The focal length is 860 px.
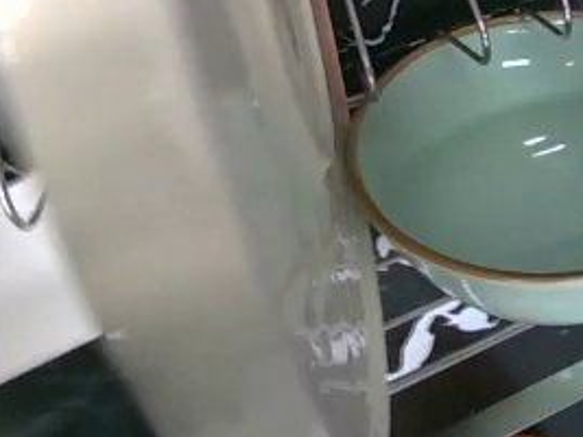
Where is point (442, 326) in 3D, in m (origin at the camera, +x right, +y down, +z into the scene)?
(0.063, 0.045, 0.357)

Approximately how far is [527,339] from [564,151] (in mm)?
143

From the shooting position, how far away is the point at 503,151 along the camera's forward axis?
0.849 feet

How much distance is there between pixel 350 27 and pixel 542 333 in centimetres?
16.4

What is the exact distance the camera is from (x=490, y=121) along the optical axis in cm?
26.7

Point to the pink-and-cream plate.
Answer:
(169, 71)

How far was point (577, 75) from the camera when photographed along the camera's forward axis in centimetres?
26.1

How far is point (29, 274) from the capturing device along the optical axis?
26.2 centimetres

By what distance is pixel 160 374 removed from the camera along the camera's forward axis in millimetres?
96

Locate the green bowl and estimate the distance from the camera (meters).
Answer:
(553, 169), 0.246 meters

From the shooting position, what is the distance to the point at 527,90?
267 millimetres

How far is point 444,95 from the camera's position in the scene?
274mm

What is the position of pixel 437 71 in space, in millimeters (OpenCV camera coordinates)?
(48, -48, 276)

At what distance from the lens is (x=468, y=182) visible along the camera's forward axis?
0.251 metres

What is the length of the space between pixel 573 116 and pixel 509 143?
22 millimetres
